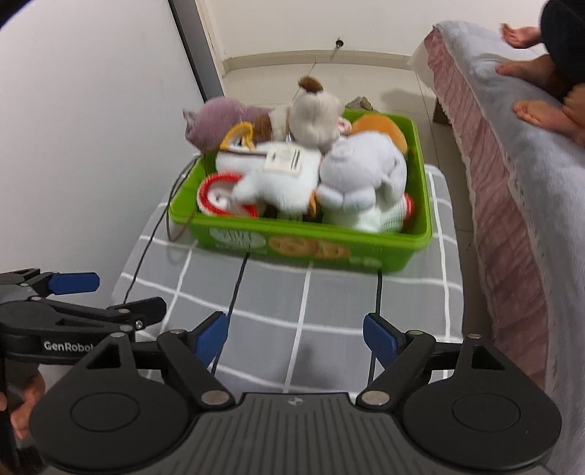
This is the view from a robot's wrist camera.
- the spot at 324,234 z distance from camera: 208 mm
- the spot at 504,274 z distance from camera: 282 mm
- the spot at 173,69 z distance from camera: 437 mm
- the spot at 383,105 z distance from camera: 987 mm
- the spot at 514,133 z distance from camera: 279 mm
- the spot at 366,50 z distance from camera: 1168 mm
